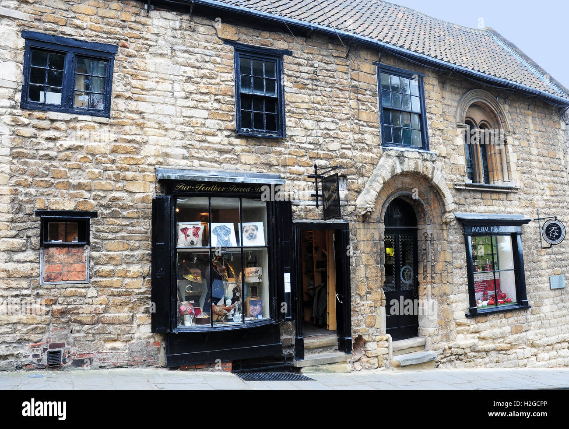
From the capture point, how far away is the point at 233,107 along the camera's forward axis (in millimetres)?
7359

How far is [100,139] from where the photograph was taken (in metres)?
6.36

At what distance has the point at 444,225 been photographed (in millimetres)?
9227

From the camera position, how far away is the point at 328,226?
7.88 m

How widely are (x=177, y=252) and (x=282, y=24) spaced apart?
4.78 meters

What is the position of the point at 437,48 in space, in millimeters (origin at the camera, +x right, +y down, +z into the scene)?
(3875, -4220, 10312)

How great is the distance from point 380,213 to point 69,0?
264 inches

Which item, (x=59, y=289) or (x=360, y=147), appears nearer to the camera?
(x=59, y=289)

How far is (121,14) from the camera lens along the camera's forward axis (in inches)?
262

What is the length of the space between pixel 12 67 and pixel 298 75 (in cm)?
476

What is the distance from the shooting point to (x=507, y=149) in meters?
10.7

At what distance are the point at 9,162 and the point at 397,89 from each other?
7.58 meters

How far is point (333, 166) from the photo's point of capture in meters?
8.16

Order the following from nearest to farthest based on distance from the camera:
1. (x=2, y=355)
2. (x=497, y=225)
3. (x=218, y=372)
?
(x=2, y=355)
(x=218, y=372)
(x=497, y=225)

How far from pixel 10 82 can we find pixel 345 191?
5.88m

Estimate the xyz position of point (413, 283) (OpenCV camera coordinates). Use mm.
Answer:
(2985, 1601, 9367)

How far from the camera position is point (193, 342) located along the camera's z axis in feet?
21.4

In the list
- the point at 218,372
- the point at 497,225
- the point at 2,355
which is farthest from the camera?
the point at 497,225

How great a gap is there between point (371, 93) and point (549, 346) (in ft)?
26.6

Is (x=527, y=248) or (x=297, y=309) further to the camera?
(x=527, y=248)

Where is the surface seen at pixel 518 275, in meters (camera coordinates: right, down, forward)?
(5.94, 1.54, 10.31)

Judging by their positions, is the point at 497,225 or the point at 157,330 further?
the point at 497,225

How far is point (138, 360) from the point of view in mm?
6246
